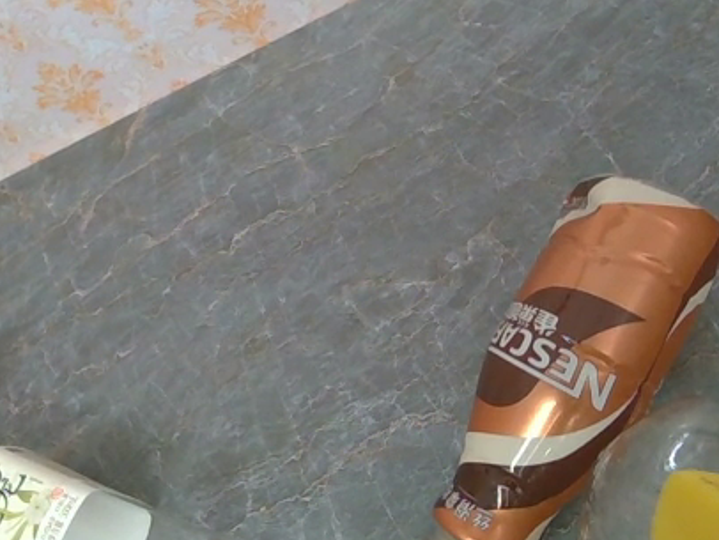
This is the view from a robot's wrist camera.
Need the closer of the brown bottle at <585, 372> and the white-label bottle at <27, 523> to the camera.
The brown bottle
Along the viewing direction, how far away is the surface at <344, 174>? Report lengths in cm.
38.4 cm
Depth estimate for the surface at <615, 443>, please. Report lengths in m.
0.212 m
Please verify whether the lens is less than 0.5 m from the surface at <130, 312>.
Yes
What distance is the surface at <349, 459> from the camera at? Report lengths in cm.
30.7 cm
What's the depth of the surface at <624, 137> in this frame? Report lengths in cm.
32.2 cm
